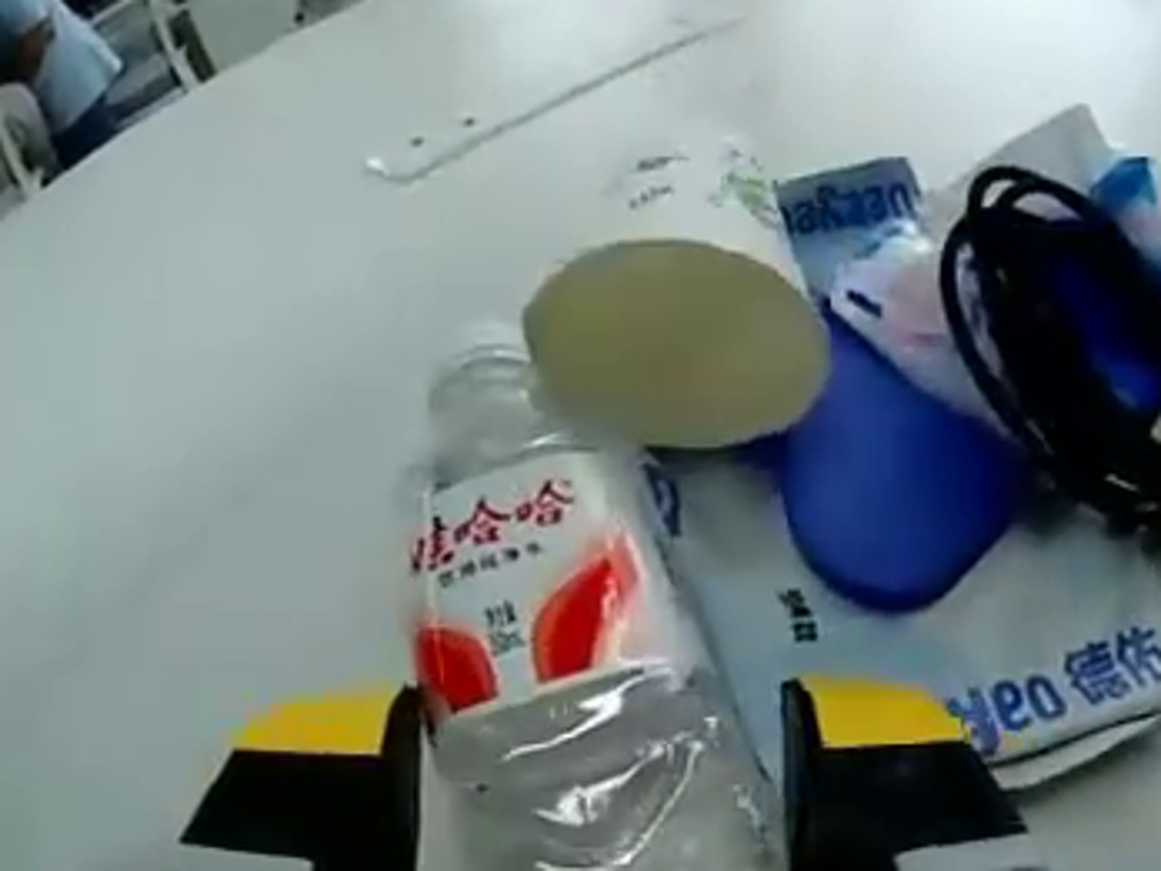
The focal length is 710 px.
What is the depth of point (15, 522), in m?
0.25
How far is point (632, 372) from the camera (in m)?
0.17
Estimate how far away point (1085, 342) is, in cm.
13.8
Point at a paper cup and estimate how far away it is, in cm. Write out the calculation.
Position in the image: (678, 335)
Opposite edges: (536, 356), (793, 263)
Apparent size = √((793 − 536)² + (356 − 263)²) = 273 px
True size ≈ 6.3 cm
Depth = focal length × true size ÷ apparent size = 710 × 6.3 ÷ 273 = 16.4 cm
